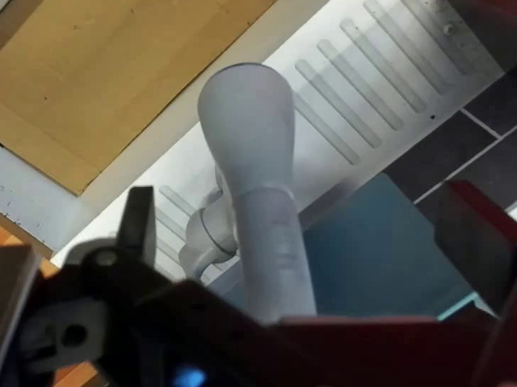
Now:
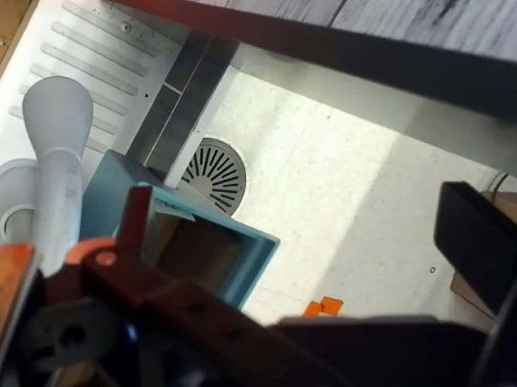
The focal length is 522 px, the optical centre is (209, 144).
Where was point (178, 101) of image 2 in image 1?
[491, 145]
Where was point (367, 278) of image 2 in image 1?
hidden
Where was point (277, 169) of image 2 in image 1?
hidden
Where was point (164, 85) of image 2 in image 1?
[462, 111]
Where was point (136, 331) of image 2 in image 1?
on the gripper
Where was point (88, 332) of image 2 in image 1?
on the gripper
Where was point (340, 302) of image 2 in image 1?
hidden
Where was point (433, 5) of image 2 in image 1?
out of view
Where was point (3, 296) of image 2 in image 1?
on the gripper
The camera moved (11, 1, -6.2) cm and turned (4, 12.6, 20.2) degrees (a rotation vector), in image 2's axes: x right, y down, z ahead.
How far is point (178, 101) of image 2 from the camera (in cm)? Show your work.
In image 1: (491, 145)
Lens distortion: small
Corrected for the turn = (491, 145) rotated by (-4, -12.6, -20.2) degrees = (349, 109)
Disparity in x = 349 - 178 = 171 px
Pixels from centre = 349 - 209 = 140 px
Depth = (focal length * move right - pixels from centre * move ahead) / disparity = (522 * 11 - 140 * (-6.2)) / 171 = (5742 - (-868)) / 171 = 6610 / 171 = 38.7 cm
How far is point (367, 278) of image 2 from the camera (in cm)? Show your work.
In image 1: hidden, so can't triangulate
Estimated depth ≈ 133.1 cm
